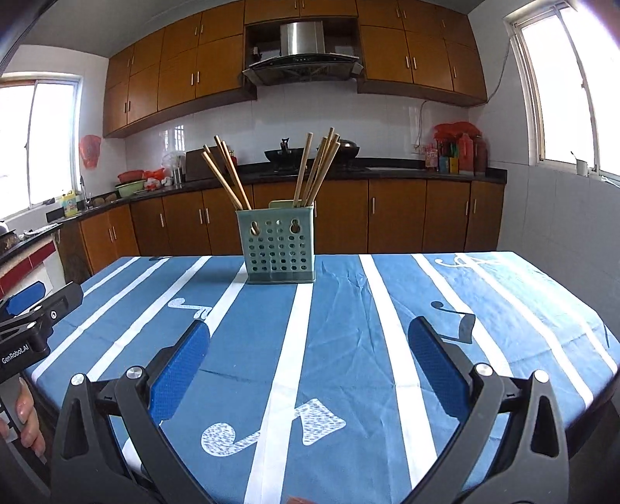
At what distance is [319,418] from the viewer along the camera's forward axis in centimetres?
18.3

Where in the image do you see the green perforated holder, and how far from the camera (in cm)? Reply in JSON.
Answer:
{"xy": [280, 248], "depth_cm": 41.1}

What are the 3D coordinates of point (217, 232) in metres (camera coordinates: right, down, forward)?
(-0.650, -0.138, 1.603)

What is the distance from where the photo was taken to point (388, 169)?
1.897m

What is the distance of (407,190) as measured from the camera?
4.726 feet

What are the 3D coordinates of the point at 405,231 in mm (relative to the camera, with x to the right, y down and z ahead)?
(656, -141, 1541)

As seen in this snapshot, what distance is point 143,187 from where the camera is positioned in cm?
186.6

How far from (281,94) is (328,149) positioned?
6.179ft

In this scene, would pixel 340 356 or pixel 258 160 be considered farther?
pixel 258 160

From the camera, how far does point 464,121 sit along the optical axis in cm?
159.6

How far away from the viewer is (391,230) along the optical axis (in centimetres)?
154.8

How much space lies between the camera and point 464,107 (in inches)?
64.08

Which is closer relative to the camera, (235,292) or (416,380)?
(416,380)

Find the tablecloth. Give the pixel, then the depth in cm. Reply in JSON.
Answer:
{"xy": [348, 310], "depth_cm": 34.7}

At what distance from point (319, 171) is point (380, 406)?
0.317m

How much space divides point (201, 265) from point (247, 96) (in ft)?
5.692

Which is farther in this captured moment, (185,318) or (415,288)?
(415,288)

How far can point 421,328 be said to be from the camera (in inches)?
3.73

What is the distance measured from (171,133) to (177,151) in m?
0.224
